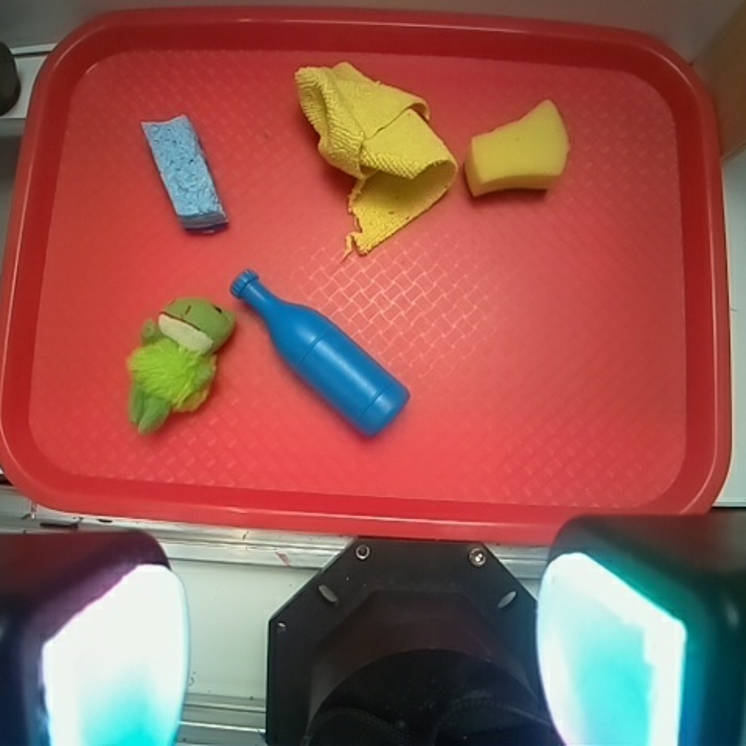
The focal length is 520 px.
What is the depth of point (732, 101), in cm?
28.6
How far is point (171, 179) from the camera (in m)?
0.30
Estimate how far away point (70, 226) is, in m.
0.31
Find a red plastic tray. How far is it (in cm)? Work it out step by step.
Pixel: (566, 451)
Edges: (6, 253), (726, 291)
Span in the image = √((726 - 6)² + (291 - 253)²) = 721 px
Actual span ≈ 42.7 cm
Depth = focal length × actual span / span in the image = 520 × 42.7 / 721 = 30.8 cm
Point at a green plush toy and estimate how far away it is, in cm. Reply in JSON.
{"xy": [179, 362], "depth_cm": 27.6}
